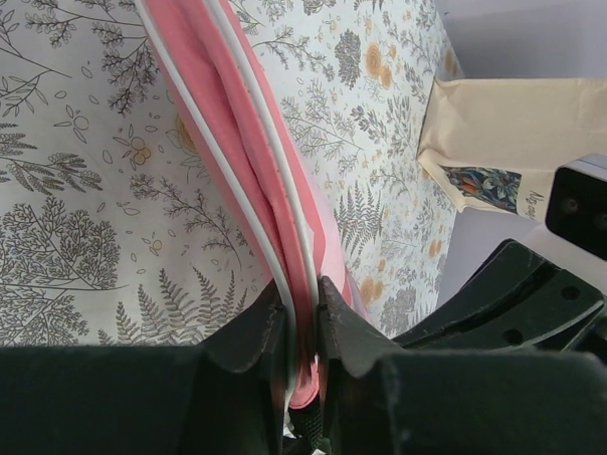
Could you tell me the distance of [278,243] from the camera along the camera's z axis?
0.372ft

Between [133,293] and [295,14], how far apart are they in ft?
0.93

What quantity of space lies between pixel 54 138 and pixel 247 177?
171mm

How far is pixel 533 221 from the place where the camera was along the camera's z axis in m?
0.84

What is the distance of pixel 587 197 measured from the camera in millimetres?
193

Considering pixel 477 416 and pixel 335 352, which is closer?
pixel 477 416

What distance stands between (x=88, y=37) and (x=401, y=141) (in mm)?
457

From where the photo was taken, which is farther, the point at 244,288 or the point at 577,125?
the point at 577,125

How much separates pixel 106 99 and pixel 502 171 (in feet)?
1.94

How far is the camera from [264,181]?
108 millimetres

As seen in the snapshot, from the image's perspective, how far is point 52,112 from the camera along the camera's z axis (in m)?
0.22

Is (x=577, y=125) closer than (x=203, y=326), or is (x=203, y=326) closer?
(x=203, y=326)

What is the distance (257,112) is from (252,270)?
274mm

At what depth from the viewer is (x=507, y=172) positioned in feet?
2.06

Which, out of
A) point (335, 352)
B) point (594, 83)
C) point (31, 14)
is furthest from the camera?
point (594, 83)

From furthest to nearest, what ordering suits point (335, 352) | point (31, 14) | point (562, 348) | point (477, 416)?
point (31, 14) → point (562, 348) → point (335, 352) → point (477, 416)

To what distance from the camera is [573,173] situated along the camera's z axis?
19.6 cm

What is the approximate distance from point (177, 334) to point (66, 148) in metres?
0.16

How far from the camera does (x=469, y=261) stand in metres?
0.90

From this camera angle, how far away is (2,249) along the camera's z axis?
0.681 feet

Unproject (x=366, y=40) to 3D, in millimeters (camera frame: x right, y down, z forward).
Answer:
(75, -224, 469)

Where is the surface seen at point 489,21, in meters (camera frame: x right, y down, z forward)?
(0.310, -0.342, 0.645)

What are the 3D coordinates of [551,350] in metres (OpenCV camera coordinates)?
(0.110, 0.055, 0.171)
